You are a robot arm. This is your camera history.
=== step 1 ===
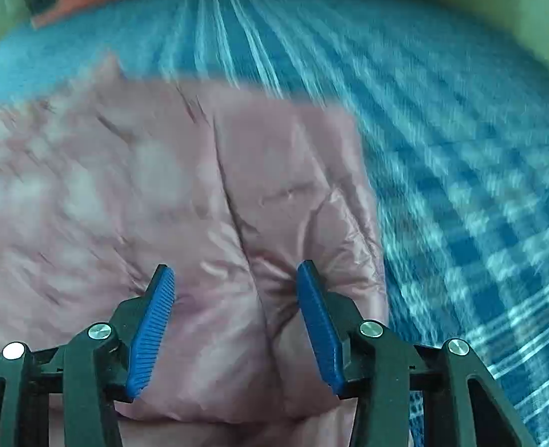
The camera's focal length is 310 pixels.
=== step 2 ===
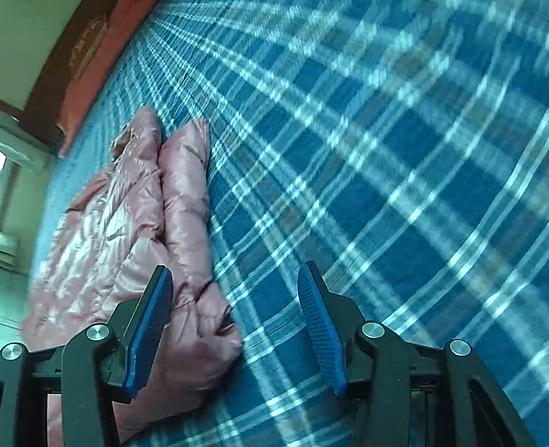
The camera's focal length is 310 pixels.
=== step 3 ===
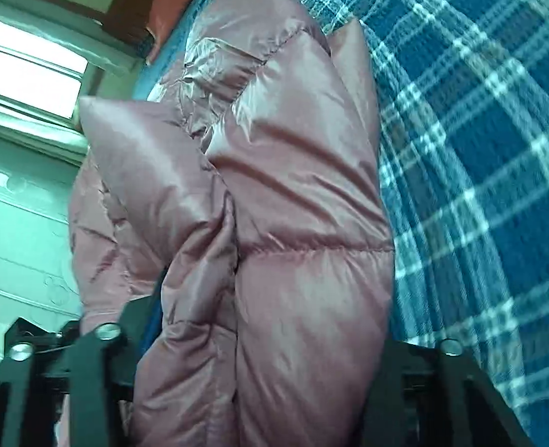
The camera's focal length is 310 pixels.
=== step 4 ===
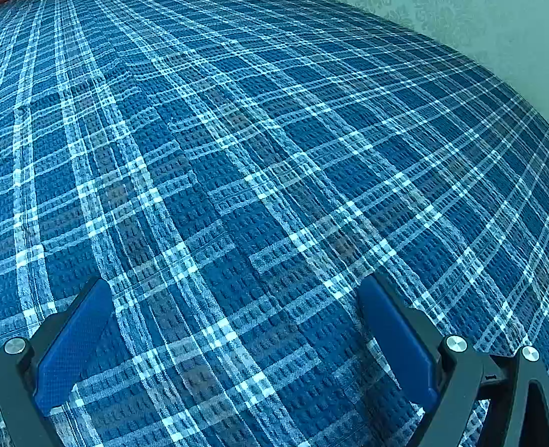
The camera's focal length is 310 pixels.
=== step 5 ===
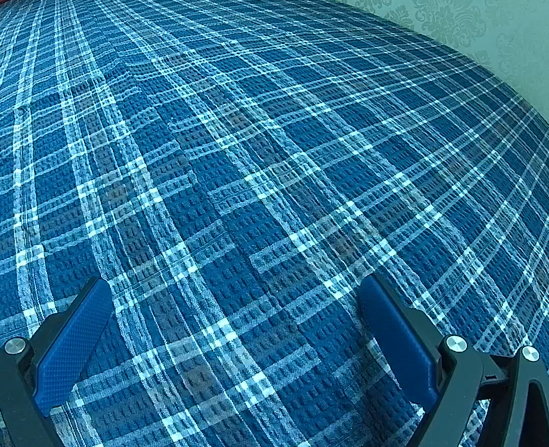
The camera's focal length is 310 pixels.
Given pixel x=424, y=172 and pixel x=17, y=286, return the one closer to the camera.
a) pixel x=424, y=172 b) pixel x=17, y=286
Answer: b
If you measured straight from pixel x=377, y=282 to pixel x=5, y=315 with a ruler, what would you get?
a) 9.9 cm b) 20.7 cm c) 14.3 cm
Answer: c
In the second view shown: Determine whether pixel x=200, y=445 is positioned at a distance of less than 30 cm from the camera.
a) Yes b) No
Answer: a
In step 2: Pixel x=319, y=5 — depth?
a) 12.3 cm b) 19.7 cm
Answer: b
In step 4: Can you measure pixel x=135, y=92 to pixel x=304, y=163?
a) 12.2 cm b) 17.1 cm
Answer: a
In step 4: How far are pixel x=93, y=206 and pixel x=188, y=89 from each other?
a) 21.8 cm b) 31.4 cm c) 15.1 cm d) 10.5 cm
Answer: d
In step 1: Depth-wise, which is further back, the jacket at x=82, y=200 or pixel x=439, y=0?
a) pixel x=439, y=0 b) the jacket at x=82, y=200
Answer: a
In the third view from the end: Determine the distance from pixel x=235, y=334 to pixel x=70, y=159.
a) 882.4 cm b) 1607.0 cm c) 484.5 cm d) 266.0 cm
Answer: d
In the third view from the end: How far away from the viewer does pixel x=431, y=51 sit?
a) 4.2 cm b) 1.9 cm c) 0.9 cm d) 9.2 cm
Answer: d
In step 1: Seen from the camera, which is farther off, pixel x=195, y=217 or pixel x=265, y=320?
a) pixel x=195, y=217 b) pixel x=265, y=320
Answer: a
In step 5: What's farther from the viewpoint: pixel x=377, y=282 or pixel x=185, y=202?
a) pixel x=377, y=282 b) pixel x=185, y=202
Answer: b
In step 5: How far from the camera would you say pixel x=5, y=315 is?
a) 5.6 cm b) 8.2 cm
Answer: b
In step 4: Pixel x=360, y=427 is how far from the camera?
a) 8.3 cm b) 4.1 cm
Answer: a
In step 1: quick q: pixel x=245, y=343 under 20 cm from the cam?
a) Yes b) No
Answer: a
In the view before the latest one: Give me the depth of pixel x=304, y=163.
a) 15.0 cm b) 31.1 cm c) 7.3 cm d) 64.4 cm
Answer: a
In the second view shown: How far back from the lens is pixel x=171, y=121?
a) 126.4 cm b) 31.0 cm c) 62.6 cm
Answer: b
